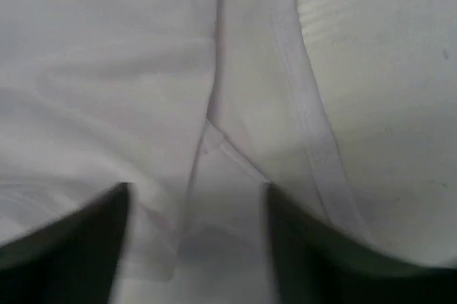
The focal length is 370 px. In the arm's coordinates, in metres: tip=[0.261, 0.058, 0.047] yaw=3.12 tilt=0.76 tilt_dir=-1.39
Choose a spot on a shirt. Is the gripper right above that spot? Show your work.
Shirt: at (82, 63)
Spot straight below the gripper: (215, 173)
Error right in the image ~ -0.070 m
Error up in the image ~ 0.055 m
Image right, in the arm's axes = (cos(yaw), sin(yaw)) = (cos(3.12), sin(3.12)) = (-1.000, 0.022)
Image up, in the arm's axes = (-sin(yaw), cos(yaw)) = (-0.022, -1.000)
Move = error right * image right + error up * image up = -0.070 * (-1.000, 0.022) + 0.055 * (-0.022, -1.000) = (0.069, -0.057) m
New position = tip + move = (0.261, 0.058) + (0.069, -0.057) = (0.330, 0.001) m
Length of the move = sqrt(0.069**2 + (-0.057)**2) = 0.089 m
Lined up (within 0.02 m)? 0.089 >= 0.02, so no
